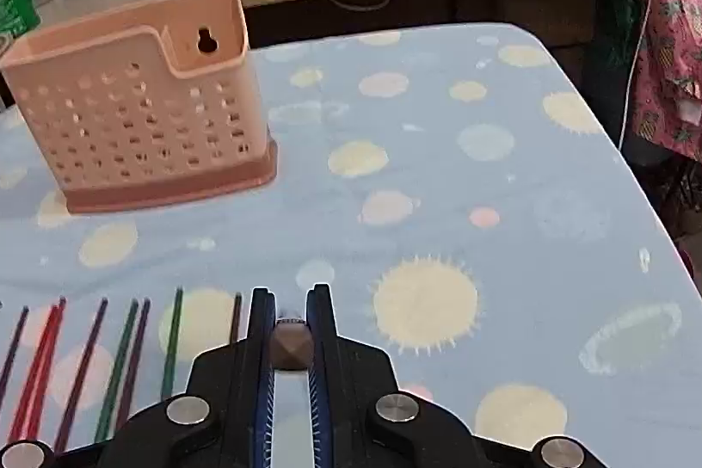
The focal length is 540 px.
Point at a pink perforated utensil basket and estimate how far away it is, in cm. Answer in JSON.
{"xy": [138, 103], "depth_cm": 36.3}
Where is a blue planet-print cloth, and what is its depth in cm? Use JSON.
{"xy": [471, 219], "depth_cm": 34.1}
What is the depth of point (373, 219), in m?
0.36
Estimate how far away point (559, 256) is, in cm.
30.1
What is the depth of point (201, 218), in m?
0.39
